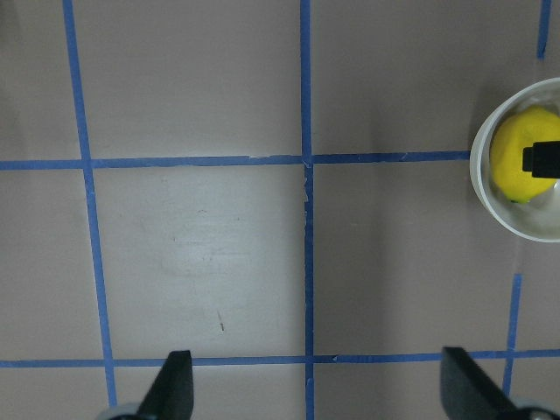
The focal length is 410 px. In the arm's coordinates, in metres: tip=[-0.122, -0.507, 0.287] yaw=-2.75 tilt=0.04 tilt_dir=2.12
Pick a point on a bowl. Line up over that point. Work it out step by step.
Bowl: pixel (534, 220)
Where the gripper would land: (293, 221)
Gap right in the picture: about 0.263 m
Gap up in the picture: about -0.005 m
Picture right, in the arm's axes = (cos(yaw), sin(yaw)) = (cos(-2.75), sin(-2.75)) = (-0.924, -0.382)
Picture up, in the arm's axes = (-sin(yaw), cos(yaw)) = (0.382, -0.924)
Move = gap right * picture right + gap up * picture up = 0.263 * (-0.924, -0.382) + (-0.005) * (0.382, -0.924) = (-0.245, -0.096) m
New position = tip + move = (-0.122, -0.507) + (-0.245, -0.096) = (-0.367, -0.603) m
Distance to move = sqrt((-0.245)^2 + (-0.096)^2) = 0.263 m
Lined up already (within 0.02 m)? 0.263 >= 0.02, so no
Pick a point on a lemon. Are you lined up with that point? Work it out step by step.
Lemon: pixel (535, 124)
Where the gripper would land: (293, 221)
Gap right in the picture: about 0.231 m
Gap up in the picture: about 0.097 m
Picture right, in the arm's axes = (cos(yaw), sin(yaw)) = (cos(-2.75), sin(-2.75)) = (-0.924, -0.382)
Picture up, in the arm's axes = (-sin(yaw), cos(yaw)) = (0.382, -0.924)
Move = gap right * picture right + gap up * picture up = 0.231 * (-0.924, -0.382) + 0.097 * (0.382, -0.924) = (-0.176, -0.178) m
New position = tip + move = (-0.122, -0.507) + (-0.176, -0.178) = (-0.298, -0.685) m
Distance to move = sqrt((-0.176)^2 + (-0.178)^2) = 0.250 m
Lined up (within 0.02 m)? 0.250 >= 0.02, so no
